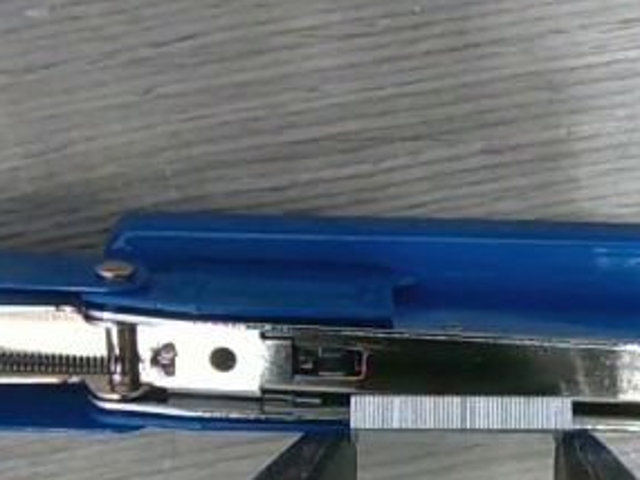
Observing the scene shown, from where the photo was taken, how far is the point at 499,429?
13.1 centimetres

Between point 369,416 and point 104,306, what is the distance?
1.66 inches

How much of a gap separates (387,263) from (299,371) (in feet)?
0.079

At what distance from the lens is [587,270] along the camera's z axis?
145 millimetres

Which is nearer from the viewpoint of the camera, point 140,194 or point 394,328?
point 394,328

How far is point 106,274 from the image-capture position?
140 mm

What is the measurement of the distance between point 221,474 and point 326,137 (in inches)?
2.64

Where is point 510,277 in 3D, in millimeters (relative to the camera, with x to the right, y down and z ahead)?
(32, 6, 146)

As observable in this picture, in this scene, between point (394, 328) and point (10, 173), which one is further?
point (10, 173)

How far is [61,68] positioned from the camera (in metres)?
0.151

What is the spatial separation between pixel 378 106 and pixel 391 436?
61 mm

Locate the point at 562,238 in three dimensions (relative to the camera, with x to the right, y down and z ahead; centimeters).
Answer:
(4.1, 0.0, 14.5)

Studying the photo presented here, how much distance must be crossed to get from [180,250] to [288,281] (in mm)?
19

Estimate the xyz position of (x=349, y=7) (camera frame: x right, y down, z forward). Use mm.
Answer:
(5, -37, 146)

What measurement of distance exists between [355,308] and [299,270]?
14 mm

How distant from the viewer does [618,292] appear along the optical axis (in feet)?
0.476

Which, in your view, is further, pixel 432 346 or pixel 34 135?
pixel 34 135

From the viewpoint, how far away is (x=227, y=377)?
136 millimetres

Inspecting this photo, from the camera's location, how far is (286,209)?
0.509 feet

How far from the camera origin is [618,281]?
14.5cm

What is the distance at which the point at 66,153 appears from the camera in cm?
15.5
